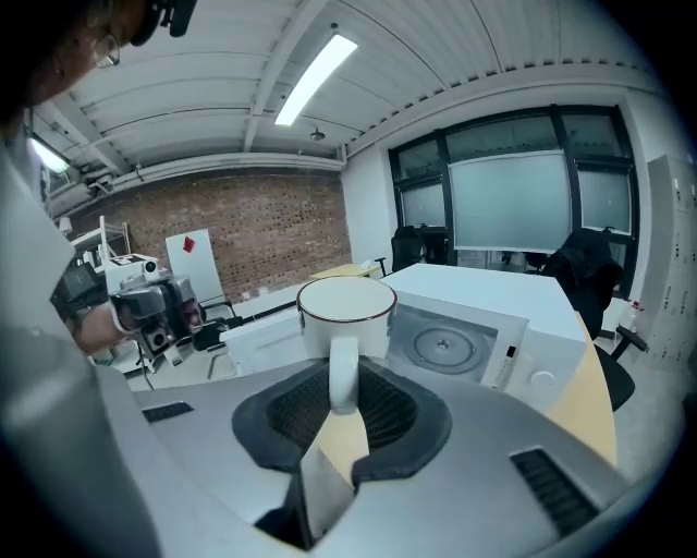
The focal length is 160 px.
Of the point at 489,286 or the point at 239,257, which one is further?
the point at 239,257

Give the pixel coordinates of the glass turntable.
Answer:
[443, 347]

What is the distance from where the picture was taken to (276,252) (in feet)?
9.070

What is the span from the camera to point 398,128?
197.1cm

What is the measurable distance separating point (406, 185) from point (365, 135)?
3.901ft

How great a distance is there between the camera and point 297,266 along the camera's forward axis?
3.051 m

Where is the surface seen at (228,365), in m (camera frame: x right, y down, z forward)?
(-1.352, 1.029, 1.506)

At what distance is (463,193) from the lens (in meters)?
1.986

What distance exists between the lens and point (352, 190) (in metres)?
3.225

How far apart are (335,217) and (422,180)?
184.4cm

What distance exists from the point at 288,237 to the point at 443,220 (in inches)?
105.42

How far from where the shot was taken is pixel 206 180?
6.149 feet

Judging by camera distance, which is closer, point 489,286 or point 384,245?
point 489,286

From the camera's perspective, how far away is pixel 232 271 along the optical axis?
235.5cm

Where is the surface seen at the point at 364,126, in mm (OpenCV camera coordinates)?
(299, -2512, 2217)

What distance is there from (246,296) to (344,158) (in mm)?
3159

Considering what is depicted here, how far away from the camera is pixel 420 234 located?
261.1 centimetres

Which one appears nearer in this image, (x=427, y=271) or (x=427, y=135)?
(x=427, y=271)
